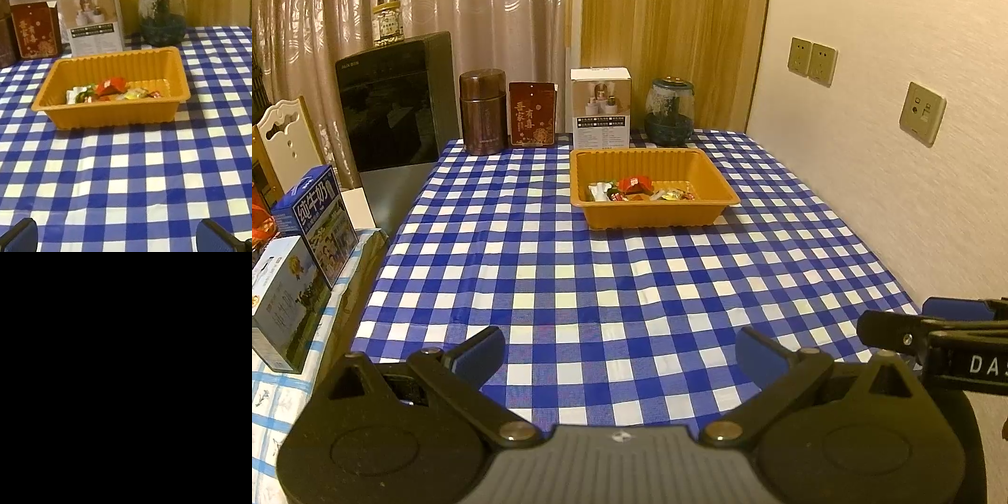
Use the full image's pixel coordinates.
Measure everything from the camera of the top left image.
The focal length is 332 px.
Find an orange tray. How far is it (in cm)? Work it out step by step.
Position in the image: (176, 67)
Endpoints: (36, 97), (187, 83)
Span in pixels = √((187 - 36)² + (97 - 83)²) = 152 px
Actual span ≈ 27.4 cm
Distance from the camera = focal length · actual span / span in pixels = 332 · 27.4 / 152 = 59.8 cm
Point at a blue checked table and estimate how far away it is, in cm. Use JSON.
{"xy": [140, 171], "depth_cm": 50.0}
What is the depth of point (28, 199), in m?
0.48
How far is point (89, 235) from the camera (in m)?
0.42
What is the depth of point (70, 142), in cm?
58.0
